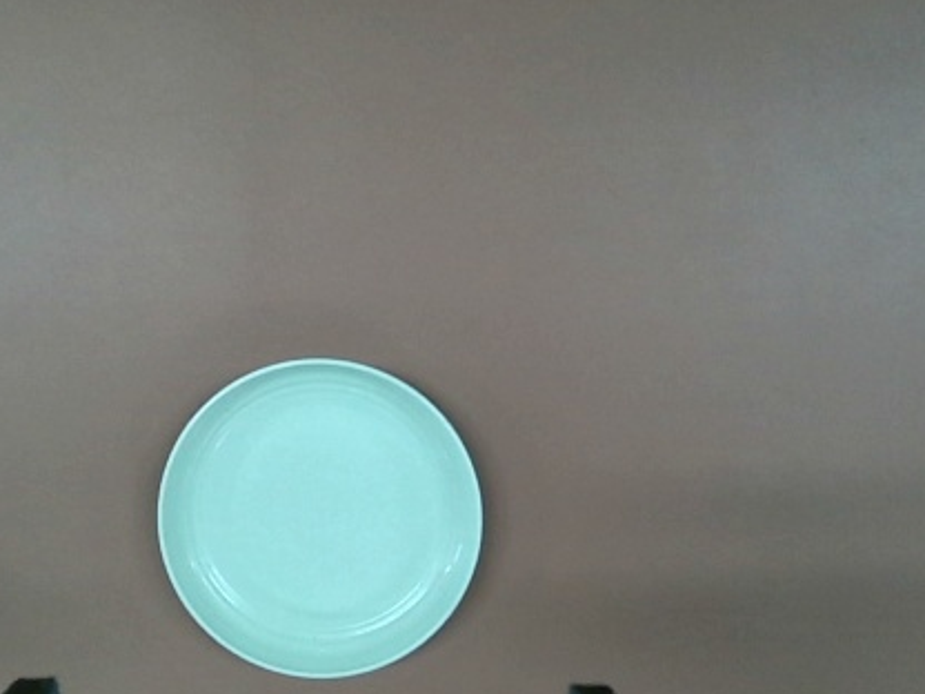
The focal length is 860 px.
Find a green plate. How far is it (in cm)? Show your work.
Position in the image: (321, 503)
Opposite edges: (206, 404), (434, 632)
Apparent size = sqrt((434 - 206)**2 + (632 - 404)**2) = 322 px
Physical size ~ 19.9 cm
Distance = focal length * physical size / apparent size = 860 * 19.9 / 322 = 53.1 cm
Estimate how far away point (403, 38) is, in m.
0.523
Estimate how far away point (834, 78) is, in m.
0.517
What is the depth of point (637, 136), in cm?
52.4
